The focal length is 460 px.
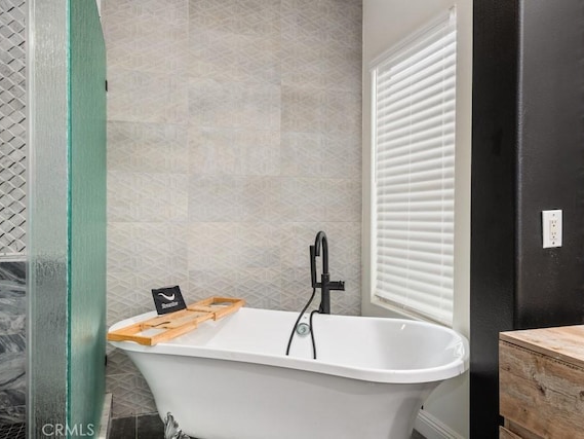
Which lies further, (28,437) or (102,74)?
(102,74)

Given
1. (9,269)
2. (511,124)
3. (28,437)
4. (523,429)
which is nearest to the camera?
(28,437)

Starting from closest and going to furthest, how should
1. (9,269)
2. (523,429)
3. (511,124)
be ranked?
(523,429) < (511,124) < (9,269)

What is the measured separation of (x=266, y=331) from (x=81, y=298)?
128 centimetres

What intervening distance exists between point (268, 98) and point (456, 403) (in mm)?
2079

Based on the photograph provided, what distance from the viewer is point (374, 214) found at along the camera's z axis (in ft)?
9.95

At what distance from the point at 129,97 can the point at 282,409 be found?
1.99 meters

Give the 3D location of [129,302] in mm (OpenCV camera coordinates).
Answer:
(-966, 495, 2754)

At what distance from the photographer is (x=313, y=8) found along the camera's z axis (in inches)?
122

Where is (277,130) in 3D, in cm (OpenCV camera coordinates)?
(-9, -59, 303)

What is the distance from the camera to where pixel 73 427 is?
128cm

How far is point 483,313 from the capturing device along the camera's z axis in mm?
1747

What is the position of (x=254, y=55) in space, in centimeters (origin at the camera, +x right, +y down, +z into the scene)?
(-25, -106, 299)

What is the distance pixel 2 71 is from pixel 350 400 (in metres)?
2.07

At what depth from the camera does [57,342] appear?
45.6 inches

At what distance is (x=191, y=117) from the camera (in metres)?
2.88

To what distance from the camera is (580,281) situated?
5.46 ft

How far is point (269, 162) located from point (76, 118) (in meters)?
1.71

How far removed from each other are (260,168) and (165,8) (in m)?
1.13

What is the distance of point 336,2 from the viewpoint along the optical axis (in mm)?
3136

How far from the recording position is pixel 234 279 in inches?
116

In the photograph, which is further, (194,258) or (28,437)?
(194,258)

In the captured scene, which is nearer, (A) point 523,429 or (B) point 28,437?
(B) point 28,437
